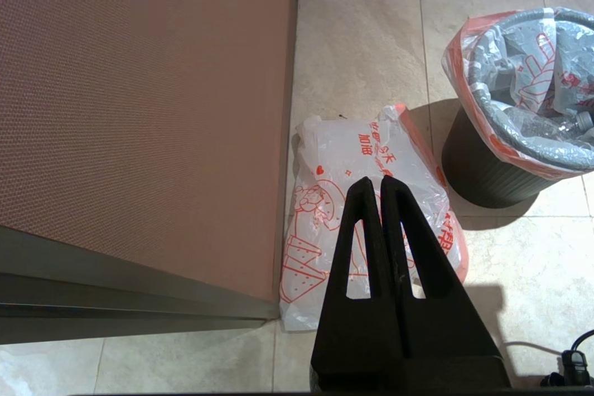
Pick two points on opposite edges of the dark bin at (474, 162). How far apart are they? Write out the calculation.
Actual span ≈ 17.6 cm
Endpoints: (446, 140), (524, 200)
Span in the image = √((524 − 446)² + (200 − 140)²) = 98 px
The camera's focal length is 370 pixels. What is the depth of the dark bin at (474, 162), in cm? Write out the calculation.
Depth = focal length × actual span ÷ span in the image = 370 × 17.6 ÷ 98 = 66.4 cm
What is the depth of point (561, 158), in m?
0.46
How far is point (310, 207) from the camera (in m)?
0.62
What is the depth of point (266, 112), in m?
0.60
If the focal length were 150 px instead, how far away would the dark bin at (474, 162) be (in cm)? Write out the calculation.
Depth = focal length × actual span ÷ span in the image = 150 × 17.6 ÷ 98 = 26.9 cm
